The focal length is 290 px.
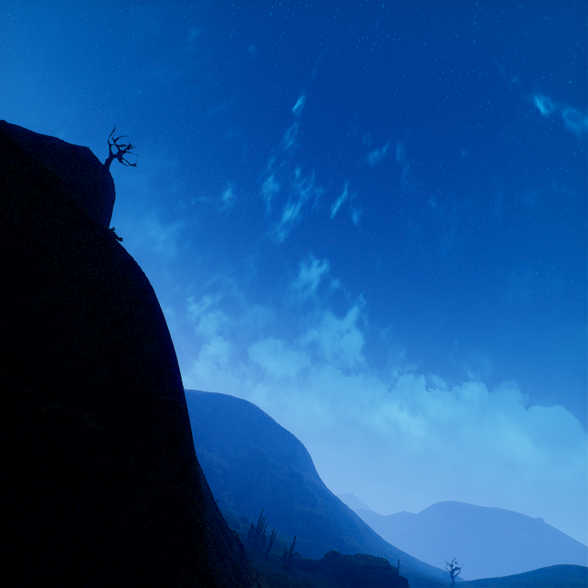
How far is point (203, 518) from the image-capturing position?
952cm

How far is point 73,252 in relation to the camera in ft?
37.3

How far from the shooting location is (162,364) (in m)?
11.7

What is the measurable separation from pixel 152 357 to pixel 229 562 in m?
16.1

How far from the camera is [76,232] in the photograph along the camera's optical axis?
39.1 feet

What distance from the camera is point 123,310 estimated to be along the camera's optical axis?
450 inches

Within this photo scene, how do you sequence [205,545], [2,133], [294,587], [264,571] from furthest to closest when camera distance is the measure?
[264,571] > [294,587] > [2,133] > [205,545]

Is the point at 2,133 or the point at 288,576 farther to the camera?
the point at 288,576

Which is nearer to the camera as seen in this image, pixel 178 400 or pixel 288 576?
pixel 178 400

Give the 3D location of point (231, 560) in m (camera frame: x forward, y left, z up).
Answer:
(19.23, 4.12, -17.46)

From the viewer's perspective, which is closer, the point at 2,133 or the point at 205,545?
the point at 205,545

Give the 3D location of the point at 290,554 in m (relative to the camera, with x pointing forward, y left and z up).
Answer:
(41.59, 0.45, -36.85)

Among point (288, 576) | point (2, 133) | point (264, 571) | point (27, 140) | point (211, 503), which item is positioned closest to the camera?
point (2, 133)

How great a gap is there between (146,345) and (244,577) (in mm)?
19765

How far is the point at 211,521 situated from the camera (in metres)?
18.8

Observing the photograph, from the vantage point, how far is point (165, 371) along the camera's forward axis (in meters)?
11.5

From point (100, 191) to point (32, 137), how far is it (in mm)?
4100

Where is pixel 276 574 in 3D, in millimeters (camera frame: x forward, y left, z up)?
(34312, 2091, -32758)

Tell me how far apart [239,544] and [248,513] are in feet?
196

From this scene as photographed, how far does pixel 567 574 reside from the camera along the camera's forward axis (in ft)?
246

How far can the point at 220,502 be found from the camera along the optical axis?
77.8 m

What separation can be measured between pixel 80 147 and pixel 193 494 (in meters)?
22.5

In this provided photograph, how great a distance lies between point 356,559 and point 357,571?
3718 mm
